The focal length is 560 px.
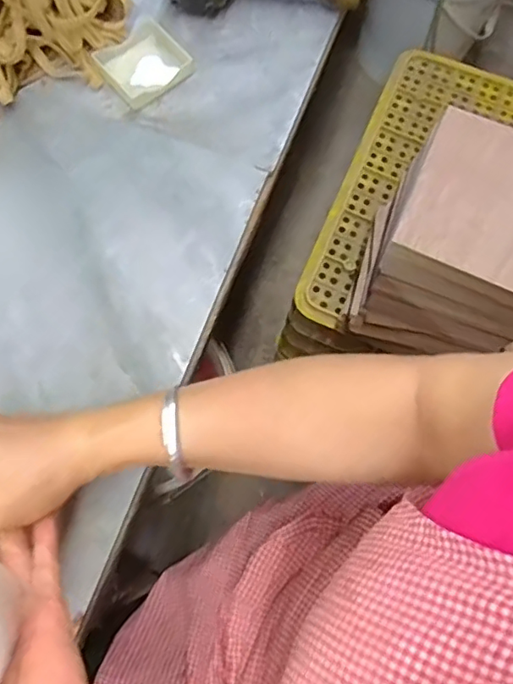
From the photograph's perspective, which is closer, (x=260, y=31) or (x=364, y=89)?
(x=260, y=31)

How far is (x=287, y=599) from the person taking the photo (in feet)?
1.539

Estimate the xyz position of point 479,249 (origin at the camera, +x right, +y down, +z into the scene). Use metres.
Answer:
(0.221, -0.093, 0.559)

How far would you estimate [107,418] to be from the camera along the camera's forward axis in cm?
35.3

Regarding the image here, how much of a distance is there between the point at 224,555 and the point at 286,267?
74.6 cm

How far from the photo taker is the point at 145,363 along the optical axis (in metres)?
0.458

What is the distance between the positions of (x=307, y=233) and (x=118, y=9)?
0.748 m

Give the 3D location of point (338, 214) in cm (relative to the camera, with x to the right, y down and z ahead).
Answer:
(13.5, -21.3, 92.2)

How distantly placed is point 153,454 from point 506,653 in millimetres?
214

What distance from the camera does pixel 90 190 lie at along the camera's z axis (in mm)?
491

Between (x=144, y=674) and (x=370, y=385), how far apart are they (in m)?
0.341

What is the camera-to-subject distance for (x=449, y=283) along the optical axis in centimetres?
58.3

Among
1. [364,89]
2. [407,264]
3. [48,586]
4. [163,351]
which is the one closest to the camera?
[48,586]

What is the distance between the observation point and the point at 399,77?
996 mm

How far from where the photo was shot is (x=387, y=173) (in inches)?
37.67

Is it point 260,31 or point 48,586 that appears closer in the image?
point 48,586

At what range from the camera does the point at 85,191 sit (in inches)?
19.31

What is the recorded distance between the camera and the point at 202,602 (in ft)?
1.717

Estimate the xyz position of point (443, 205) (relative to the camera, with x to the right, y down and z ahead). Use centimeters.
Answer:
(18.9, -14.0, 56.7)

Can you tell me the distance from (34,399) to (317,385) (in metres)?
0.246

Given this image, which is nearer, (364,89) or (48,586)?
(48,586)

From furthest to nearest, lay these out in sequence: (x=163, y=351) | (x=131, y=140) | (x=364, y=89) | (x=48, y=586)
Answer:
(x=364, y=89) > (x=131, y=140) > (x=163, y=351) > (x=48, y=586)

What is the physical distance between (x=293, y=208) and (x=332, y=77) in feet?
1.099
